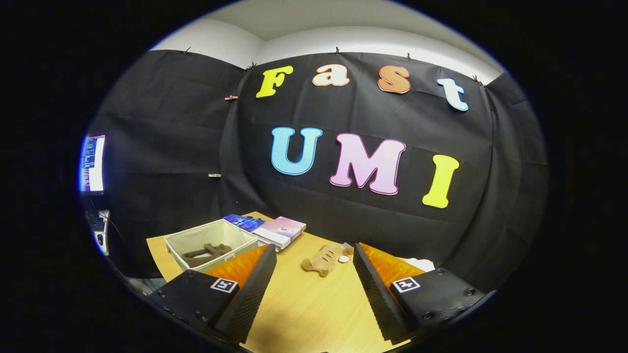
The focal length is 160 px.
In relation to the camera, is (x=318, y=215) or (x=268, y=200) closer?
(x=318, y=215)

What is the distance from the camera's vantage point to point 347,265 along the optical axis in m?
0.581

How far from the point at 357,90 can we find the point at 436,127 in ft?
1.613

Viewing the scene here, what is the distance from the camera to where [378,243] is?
806mm

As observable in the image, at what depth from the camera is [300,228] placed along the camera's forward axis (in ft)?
2.394

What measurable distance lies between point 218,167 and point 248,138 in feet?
1.269

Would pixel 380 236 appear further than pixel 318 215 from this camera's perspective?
No

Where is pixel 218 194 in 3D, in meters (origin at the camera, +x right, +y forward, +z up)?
(-0.821, 1.131, -0.112)

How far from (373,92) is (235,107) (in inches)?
42.55

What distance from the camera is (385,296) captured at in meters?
0.060

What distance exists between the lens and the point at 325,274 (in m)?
0.495

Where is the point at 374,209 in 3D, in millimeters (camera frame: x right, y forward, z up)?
(294, 800, -158)

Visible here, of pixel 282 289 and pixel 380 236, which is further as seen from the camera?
pixel 380 236

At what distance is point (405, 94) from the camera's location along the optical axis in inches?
25.67

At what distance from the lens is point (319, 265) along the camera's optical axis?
51.6 centimetres

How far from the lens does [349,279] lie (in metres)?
0.491

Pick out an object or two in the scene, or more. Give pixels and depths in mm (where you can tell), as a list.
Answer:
- tabletop (304, 309)
- brown shoe (206, 254): 438 mm

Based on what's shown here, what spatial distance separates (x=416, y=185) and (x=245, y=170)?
1.120 metres
